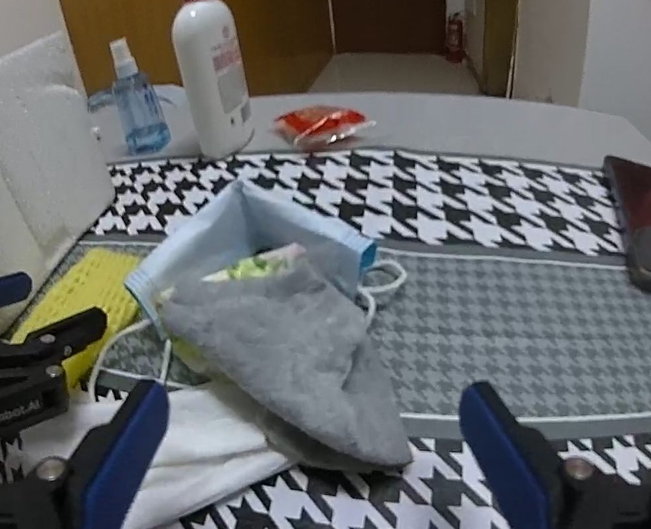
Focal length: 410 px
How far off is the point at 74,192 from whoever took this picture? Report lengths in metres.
0.28 m
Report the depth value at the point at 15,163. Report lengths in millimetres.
210 mm
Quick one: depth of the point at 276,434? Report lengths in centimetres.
14 cm
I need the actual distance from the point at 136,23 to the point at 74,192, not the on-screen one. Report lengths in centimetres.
133 cm
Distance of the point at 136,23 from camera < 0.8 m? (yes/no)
no
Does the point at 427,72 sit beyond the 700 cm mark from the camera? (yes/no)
no
